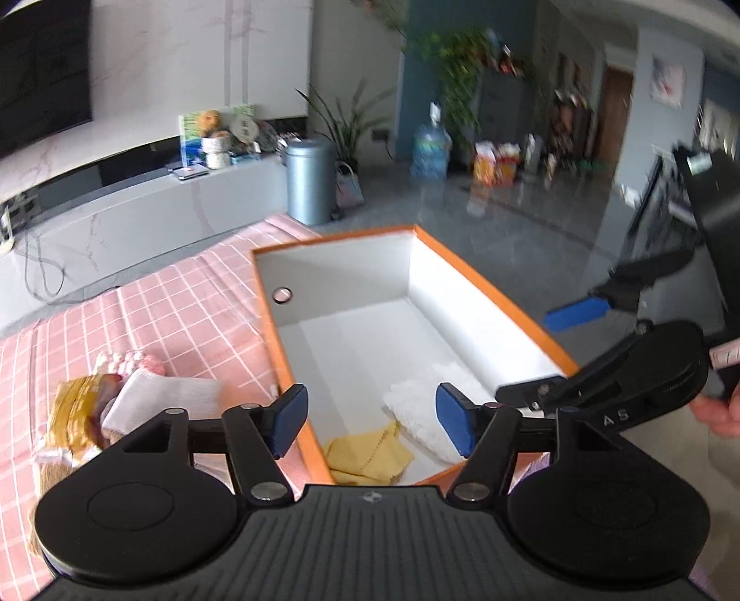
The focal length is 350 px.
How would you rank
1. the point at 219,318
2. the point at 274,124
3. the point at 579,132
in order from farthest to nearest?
the point at 579,132, the point at 274,124, the point at 219,318

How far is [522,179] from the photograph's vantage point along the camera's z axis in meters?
2.868

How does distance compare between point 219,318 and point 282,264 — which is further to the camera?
point 219,318

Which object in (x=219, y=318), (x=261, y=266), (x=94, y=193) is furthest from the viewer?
(x=94, y=193)

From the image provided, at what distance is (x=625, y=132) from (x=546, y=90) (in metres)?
1.155

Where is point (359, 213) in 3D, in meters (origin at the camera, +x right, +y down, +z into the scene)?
(-0.067, -0.511, 1.812)

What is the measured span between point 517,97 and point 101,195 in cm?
326.0

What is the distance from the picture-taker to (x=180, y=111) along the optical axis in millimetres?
1281

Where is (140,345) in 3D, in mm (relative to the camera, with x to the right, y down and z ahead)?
(-301, 48, 376)

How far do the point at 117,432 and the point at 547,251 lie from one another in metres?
1.877

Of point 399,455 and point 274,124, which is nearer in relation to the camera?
point 399,455

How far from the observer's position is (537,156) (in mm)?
3095

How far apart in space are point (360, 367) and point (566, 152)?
16.780 ft

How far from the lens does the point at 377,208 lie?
1.894 m

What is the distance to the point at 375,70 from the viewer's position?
1.891 m

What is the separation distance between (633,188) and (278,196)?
13.110ft

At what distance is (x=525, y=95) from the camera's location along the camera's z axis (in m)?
2.585

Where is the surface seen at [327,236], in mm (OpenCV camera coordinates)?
(-51, -83, 393)

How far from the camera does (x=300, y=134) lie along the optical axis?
181.3cm

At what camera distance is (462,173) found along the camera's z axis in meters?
2.643

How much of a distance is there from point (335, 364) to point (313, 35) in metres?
2.005

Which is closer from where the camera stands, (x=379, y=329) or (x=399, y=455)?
(x=399, y=455)

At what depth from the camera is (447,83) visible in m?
2.230
